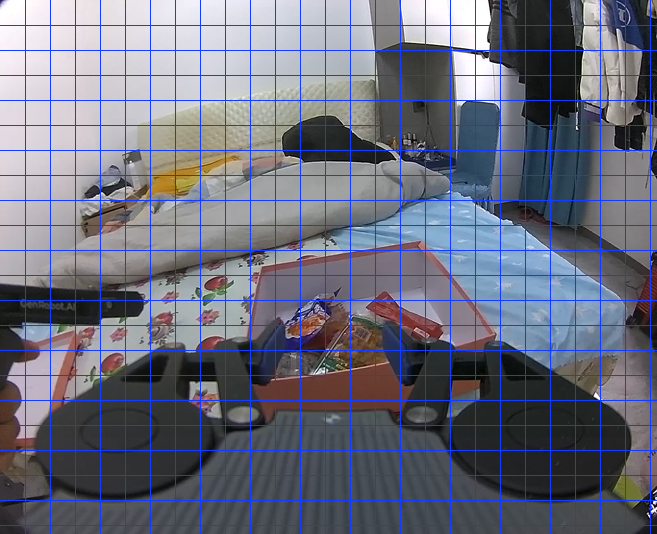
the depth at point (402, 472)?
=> 4.0 cm.
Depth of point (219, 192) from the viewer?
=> 121.8 cm.
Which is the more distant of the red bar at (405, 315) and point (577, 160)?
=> Point (577, 160).
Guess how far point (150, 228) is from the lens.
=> 96.0 cm.
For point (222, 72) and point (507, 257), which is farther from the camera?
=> Point (222, 72).
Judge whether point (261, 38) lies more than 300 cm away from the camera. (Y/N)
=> N.
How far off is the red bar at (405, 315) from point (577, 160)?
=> 207.7 cm.
